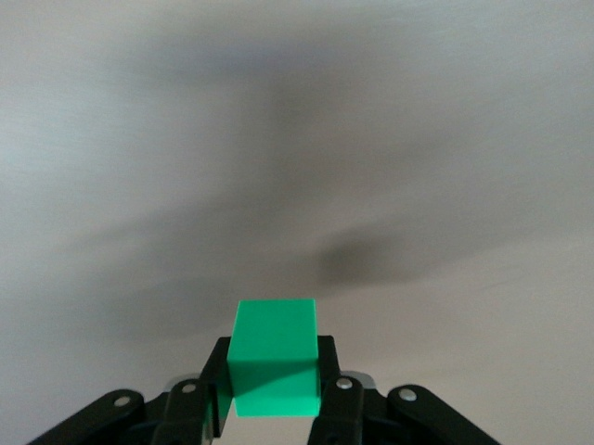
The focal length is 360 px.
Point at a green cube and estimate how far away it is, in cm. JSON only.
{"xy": [274, 358], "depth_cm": 13.5}
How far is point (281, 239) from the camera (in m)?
0.205
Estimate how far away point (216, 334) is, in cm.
25.0
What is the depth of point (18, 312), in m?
0.261
